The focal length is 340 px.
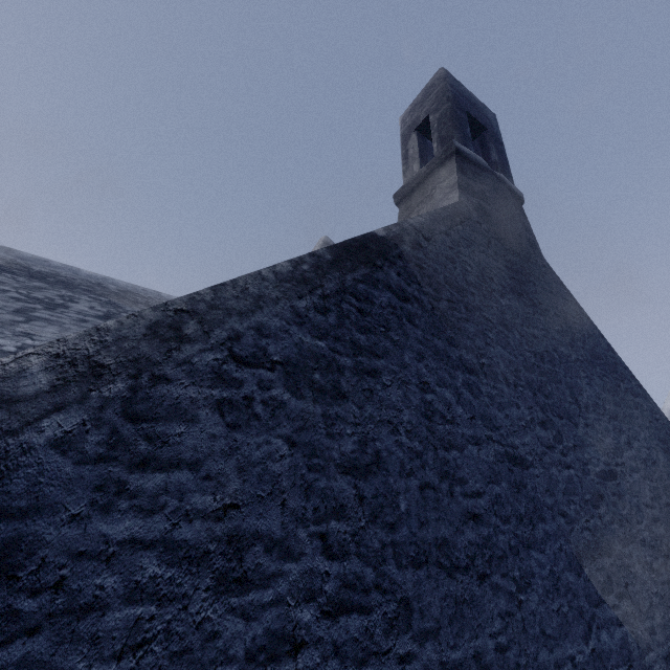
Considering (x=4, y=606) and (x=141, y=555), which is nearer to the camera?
(x=4, y=606)

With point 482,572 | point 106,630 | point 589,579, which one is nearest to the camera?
point 106,630

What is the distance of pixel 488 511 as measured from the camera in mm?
2637

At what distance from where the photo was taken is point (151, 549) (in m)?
1.35

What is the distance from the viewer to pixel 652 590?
356 centimetres

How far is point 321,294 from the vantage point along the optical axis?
2.37 metres

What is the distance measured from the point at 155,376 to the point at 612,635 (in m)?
4.47

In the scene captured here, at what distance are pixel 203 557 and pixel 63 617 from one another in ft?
1.54

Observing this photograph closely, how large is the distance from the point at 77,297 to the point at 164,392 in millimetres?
6233

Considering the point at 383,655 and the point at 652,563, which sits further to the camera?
the point at 652,563

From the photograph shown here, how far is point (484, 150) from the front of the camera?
6.31 metres

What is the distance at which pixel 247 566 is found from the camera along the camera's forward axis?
1529 mm

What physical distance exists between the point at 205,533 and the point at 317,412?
82 centimetres

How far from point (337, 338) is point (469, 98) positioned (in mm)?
6690

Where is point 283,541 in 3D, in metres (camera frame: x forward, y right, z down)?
(1.66, -0.26, 1.02)

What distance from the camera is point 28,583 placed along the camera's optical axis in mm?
1131

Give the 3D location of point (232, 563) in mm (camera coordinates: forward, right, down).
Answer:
(1499, -457, 1024)

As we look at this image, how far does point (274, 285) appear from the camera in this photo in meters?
2.20

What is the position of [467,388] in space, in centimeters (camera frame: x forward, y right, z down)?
(304, 120, 49)

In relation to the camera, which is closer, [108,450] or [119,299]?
[108,450]

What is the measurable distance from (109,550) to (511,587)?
107 inches

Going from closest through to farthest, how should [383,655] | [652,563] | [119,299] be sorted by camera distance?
[383,655] < [652,563] < [119,299]

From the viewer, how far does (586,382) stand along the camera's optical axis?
178 inches
